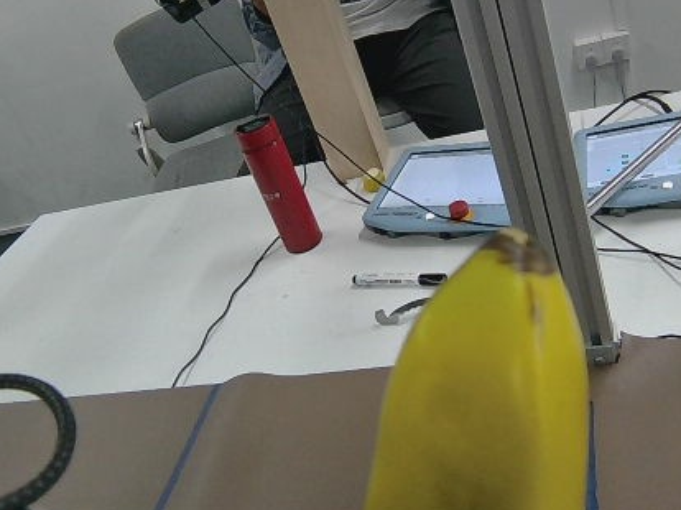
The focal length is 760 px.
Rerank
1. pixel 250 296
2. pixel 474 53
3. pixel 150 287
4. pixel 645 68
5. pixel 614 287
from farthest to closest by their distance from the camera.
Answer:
1. pixel 645 68
2. pixel 150 287
3. pixel 250 296
4. pixel 614 287
5. pixel 474 53

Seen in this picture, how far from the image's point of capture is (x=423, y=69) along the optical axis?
61.54 inches

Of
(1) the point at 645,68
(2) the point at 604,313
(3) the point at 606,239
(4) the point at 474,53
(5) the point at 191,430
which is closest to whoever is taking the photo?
(4) the point at 474,53

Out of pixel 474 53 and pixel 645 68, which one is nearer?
pixel 474 53

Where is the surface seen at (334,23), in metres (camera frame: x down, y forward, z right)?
(-0.381, 1.234, -0.010)

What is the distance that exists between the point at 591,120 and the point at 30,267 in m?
1.090

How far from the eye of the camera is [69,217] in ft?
5.482

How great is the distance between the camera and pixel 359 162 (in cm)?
135.1

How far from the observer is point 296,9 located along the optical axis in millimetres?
1209

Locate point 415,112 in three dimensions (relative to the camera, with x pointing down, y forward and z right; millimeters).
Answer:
(-304, 1600, 159)

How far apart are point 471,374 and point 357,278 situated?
38.18 inches

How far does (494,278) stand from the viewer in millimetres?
133

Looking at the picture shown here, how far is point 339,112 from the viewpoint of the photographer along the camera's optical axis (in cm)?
130.4

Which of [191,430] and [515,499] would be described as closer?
[515,499]

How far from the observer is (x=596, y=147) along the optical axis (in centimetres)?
112.9

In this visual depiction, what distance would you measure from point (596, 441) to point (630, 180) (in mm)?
497

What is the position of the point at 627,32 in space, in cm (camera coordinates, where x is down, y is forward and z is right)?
(-71.5, 235.4, 92.1)

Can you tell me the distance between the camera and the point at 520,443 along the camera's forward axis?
12.3 cm

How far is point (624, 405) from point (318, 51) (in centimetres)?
80.9

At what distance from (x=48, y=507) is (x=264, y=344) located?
0.348m

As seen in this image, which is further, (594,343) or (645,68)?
(645,68)

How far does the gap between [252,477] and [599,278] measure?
1.208ft

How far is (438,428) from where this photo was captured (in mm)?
129
